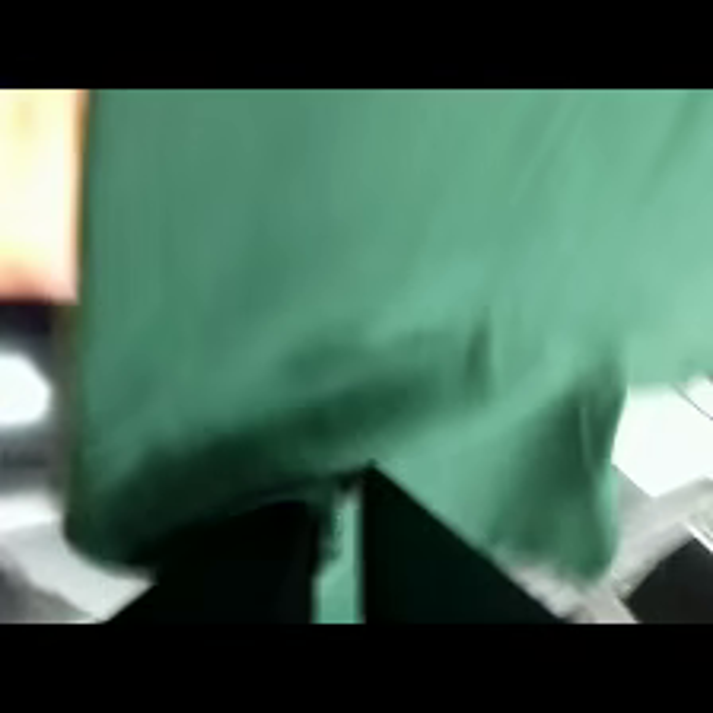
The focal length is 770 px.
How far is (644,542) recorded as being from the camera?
56.2 centimetres

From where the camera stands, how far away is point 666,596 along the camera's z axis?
1.934ft

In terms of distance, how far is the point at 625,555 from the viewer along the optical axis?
536 mm

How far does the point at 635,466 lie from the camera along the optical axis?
1.468 ft

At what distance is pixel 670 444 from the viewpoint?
46.7 centimetres
